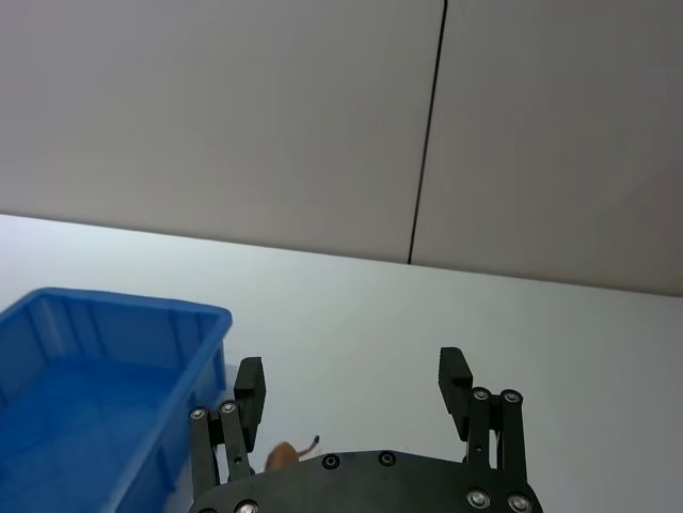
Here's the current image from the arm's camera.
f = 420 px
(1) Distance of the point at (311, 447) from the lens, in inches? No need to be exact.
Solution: Looks like 13 inches.
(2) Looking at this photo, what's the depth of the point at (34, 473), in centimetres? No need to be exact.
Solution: The depth is 29 centimetres.
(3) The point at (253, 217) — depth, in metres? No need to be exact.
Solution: I'd say 0.59 metres.
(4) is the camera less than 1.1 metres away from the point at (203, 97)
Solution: Yes
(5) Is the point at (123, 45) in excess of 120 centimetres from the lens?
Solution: No
